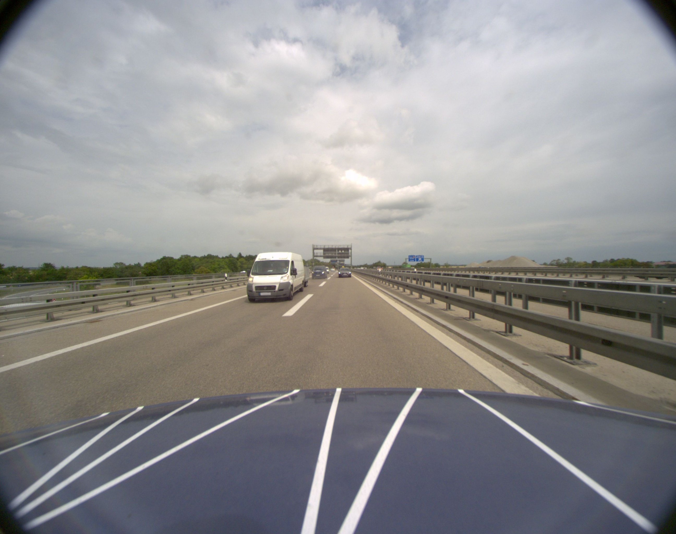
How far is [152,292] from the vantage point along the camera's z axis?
444 inches

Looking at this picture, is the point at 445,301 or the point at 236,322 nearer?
the point at 445,301

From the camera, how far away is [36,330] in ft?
22.4

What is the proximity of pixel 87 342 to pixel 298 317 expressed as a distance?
5267 millimetres

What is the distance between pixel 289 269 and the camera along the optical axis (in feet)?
37.6

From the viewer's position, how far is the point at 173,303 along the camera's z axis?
11.6 meters

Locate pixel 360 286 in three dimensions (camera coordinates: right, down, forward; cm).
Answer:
(171, 140, 1912)

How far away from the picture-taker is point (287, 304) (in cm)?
1095

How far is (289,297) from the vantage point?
1106 centimetres

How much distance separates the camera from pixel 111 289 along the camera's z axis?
10.2 meters

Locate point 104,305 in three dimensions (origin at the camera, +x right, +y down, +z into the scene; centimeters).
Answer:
(-855, 129, 867)

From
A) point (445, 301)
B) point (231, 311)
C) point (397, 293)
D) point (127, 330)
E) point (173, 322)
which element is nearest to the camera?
point (445, 301)

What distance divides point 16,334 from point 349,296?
37.6ft

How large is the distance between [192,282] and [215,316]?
8944mm

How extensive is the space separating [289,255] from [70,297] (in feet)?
26.1

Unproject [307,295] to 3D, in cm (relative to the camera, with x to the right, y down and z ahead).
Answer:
(-186, 153, 1388)

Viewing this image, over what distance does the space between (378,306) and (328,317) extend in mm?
2791

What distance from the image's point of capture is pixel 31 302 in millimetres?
6804

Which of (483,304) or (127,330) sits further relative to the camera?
(483,304)

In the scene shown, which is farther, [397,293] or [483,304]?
[397,293]

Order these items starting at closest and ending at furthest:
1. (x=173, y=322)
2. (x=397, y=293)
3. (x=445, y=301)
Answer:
(x=445, y=301), (x=173, y=322), (x=397, y=293)

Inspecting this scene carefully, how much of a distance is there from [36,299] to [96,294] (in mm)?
1367

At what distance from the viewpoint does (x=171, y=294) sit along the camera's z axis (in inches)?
477
